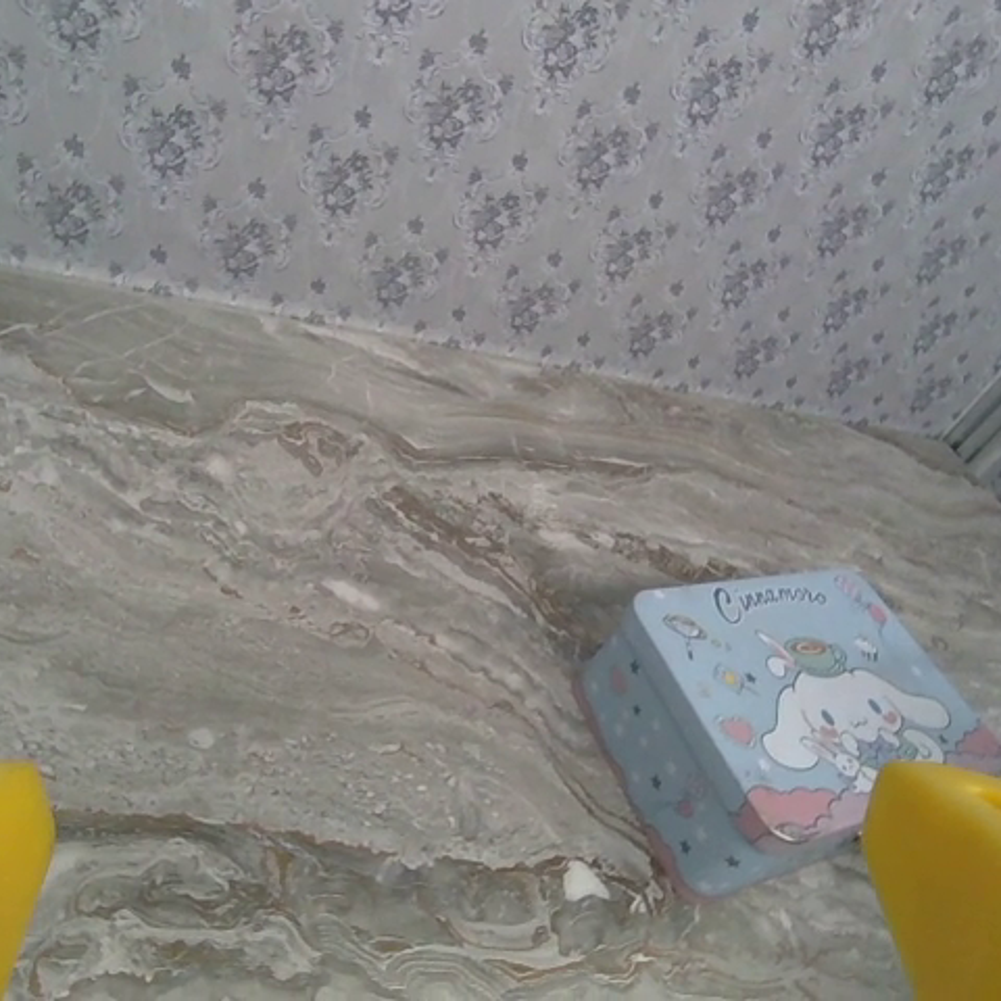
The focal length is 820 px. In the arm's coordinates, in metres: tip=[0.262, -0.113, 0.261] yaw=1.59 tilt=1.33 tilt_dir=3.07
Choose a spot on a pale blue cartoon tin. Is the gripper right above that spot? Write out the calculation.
Pale blue cartoon tin: pixel (751, 703)
Going straight down, the gripper lands: below the picture
Error right in the picture ≈ 0.202 m
Error up in the picture ≈ 0.176 m
Picture right, in the arm's axes = (cos(yaw), sin(yaw)) = (cos(1.59), sin(1.59)) = (-0.019, 1.000)
Picture up, in the arm's axes = (-sin(yaw), cos(yaw)) = (-1.000, -0.019)
Move = error right * picture right + error up * picture up = 0.202 * (-0.019, 1.000) + 0.176 * (-1.000, -0.019) = (-0.180, 0.199) m
Target = tip + move = (0.262, -0.113) + (-0.180, 0.199) = (0.082, 0.086) m
Distance to move = sqrt((-0.180)^2 + 0.199^2) = 0.268 m
Lined up (within 0.02 m)? 0.268 >= 0.02, so no
